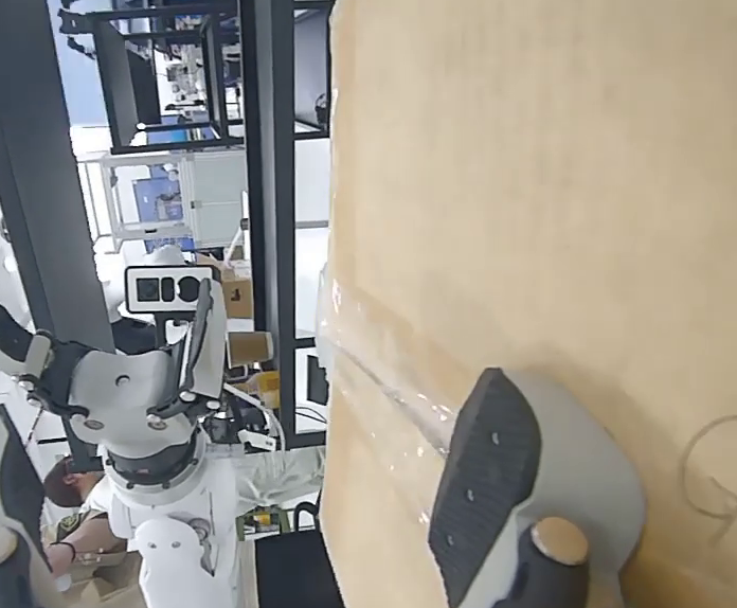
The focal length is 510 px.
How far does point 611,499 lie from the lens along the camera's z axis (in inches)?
3.28

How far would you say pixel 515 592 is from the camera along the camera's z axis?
6.8cm

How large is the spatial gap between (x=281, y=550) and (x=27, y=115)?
0.823 meters

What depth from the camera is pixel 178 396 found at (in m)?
0.260

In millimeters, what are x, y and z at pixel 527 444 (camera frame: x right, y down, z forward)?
(27, 24, 89)

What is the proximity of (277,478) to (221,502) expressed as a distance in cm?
118.4

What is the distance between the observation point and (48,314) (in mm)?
604

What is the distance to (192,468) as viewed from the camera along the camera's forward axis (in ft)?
1.091

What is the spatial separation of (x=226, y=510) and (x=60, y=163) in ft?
1.993

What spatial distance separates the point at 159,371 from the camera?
0.274m

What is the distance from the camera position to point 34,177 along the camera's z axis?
2.014 ft

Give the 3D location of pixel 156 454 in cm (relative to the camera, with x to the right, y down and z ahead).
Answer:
(-13.3, 9.8, 30.1)

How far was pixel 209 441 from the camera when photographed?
1.180 ft

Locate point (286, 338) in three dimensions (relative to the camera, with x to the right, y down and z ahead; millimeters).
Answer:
(-117, 57, 724)

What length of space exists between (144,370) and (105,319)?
65.4 centimetres

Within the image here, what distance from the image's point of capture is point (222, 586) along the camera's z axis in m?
0.400

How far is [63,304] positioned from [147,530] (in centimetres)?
42.3
